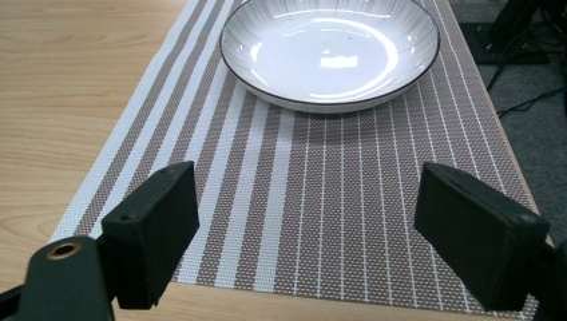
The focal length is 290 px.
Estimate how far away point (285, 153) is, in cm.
21.5
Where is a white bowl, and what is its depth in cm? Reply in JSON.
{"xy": [328, 56], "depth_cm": 26.8}
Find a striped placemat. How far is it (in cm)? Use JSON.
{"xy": [308, 177], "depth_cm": 20.2}
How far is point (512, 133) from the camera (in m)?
1.010
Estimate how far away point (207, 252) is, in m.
0.177
